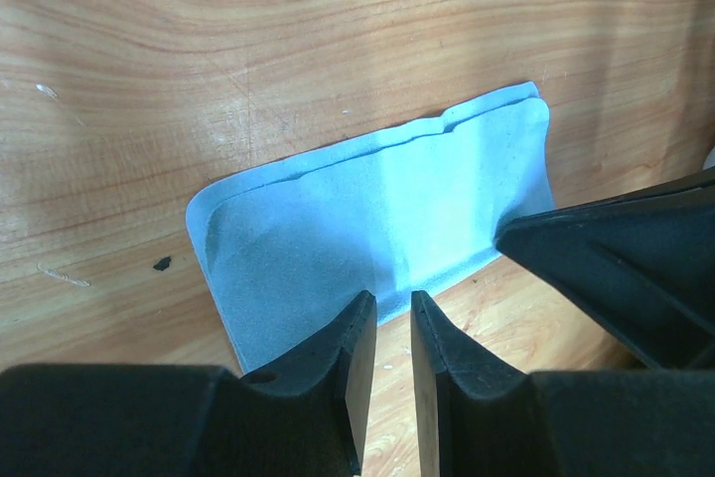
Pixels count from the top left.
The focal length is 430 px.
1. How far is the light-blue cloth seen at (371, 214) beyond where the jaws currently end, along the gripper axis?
About 0.6 in.
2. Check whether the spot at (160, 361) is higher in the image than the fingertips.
No.
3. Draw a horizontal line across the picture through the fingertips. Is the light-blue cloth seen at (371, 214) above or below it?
Above.
